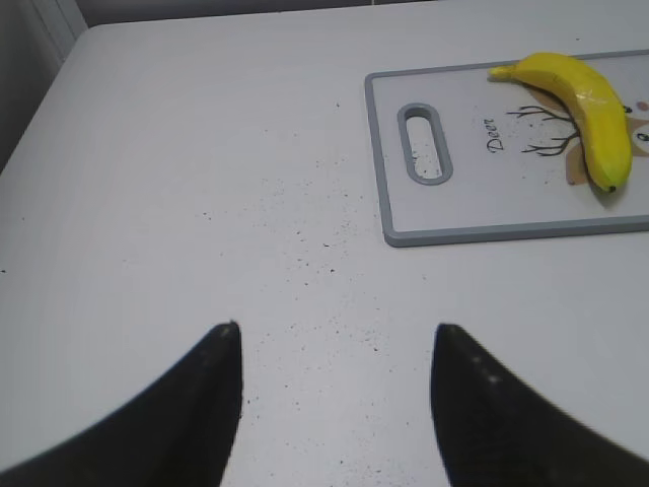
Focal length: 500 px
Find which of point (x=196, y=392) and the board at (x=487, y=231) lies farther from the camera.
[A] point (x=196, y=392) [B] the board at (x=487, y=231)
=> B
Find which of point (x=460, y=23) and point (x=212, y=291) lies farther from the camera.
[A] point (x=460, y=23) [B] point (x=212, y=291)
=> A
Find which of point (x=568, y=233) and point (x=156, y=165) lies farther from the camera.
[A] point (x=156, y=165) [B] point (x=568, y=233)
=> A
